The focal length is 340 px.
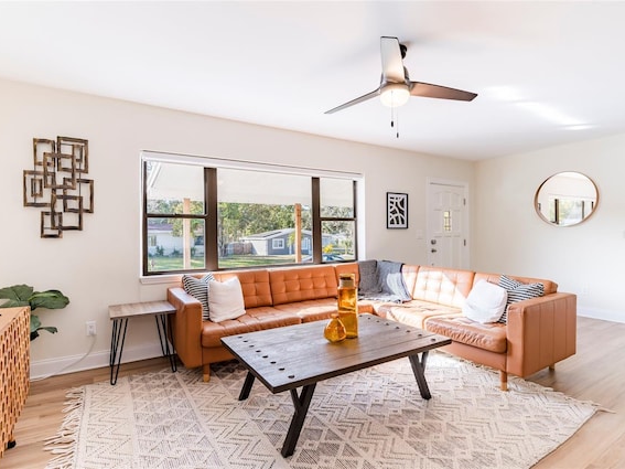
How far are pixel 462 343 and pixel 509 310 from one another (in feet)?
1.55

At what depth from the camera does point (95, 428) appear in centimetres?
207

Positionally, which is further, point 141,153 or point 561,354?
point 141,153

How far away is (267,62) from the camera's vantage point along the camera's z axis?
8.08 feet

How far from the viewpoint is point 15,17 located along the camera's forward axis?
194cm

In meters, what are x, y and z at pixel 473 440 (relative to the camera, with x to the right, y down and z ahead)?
(0.90, 1.16, 1.94)

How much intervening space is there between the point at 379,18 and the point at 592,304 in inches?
193

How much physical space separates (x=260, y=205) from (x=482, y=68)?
101 inches

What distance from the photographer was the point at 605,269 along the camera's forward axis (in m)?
4.58

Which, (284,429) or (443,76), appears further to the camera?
(443,76)

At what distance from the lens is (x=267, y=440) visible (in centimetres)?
195

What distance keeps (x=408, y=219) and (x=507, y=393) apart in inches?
120

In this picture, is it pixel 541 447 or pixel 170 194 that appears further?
pixel 170 194

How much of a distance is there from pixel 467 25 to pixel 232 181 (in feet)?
8.69

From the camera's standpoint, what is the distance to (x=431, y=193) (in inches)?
218

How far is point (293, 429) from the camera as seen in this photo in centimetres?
186

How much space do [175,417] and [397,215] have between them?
3863mm

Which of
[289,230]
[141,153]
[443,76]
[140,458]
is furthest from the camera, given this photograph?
[289,230]

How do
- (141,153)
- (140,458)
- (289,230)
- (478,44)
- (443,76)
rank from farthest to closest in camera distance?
(289,230), (141,153), (443,76), (478,44), (140,458)

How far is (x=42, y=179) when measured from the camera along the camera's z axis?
2808 millimetres

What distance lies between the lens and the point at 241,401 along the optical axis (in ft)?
7.84

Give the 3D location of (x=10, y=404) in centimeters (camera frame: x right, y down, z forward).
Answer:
(-159, 89, 180)

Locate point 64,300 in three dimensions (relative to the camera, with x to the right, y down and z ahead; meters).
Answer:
(-1.94, 0.52, 2.68)
